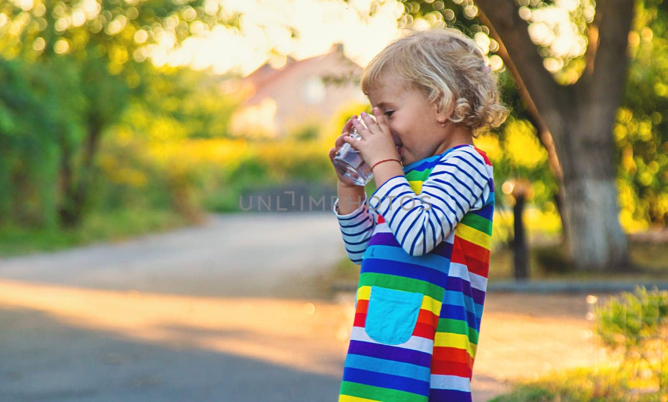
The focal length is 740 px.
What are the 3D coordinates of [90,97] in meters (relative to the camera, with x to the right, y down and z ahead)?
(-5.05, -2.15, 15.41)

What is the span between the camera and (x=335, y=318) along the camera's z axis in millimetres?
7465

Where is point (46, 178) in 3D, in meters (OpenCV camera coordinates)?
(-5.57, -0.43, 14.38)

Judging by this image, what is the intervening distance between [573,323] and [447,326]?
5.54 metres

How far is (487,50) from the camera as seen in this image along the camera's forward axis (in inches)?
375

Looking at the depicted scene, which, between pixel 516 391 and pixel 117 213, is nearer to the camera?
pixel 516 391

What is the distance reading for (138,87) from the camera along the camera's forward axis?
15945 millimetres

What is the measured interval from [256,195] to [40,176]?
41.8 ft

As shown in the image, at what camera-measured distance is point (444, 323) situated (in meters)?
1.75

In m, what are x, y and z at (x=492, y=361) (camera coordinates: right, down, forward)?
(1.15, 1.17, 5.41)

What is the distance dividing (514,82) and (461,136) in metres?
8.82

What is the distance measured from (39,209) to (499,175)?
365 inches

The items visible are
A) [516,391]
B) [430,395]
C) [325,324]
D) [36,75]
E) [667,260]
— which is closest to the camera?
[430,395]

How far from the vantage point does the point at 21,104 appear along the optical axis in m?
13.1

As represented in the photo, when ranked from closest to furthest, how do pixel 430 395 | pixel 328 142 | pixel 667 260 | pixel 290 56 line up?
pixel 430 395
pixel 290 56
pixel 667 260
pixel 328 142

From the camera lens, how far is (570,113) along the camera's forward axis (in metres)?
9.58

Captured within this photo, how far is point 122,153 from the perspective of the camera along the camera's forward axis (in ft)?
60.7

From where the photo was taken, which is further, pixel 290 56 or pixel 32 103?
pixel 32 103

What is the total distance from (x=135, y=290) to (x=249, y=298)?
5.42ft

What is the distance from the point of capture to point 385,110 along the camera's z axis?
1.83 meters

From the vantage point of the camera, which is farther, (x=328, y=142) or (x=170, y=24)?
(x=328, y=142)

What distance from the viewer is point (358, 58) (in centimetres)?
814

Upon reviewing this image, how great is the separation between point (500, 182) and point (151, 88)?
8961mm
